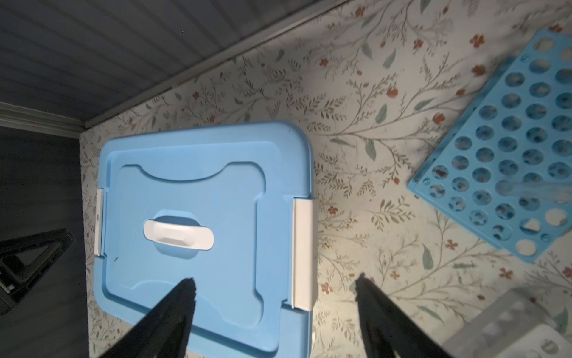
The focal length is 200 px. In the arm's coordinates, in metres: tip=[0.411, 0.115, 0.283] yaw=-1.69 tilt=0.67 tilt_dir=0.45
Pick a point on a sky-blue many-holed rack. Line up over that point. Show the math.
Sky-blue many-holed rack: at (510, 148)
Where the gripper would land: (314, 242)
Offset right in the image ≈ 0.198 m
Offset up in the image ≈ 0.087 m
Image right, in the arm's axes = (cos(yaw), sin(yaw)) = (cos(-1.69), sin(-1.69)) = (-0.119, -0.993)
Image up, in the arm's axes = (-sin(yaw), cos(yaw)) = (0.993, -0.119)
Move = offset right * image right + offset up * image up = 0.198 * (-0.119, -0.993) + 0.087 * (0.993, -0.119) = (0.063, -0.207) m
Goal = tip + move = (0.411, 0.115) + (0.063, -0.207) = (0.474, -0.092) m
Distance to move = sqrt(0.063^2 + (-0.207)^2) = 0.216 m
Already lined up (within 0.02 m)? 0.216 >= 0.02, so no
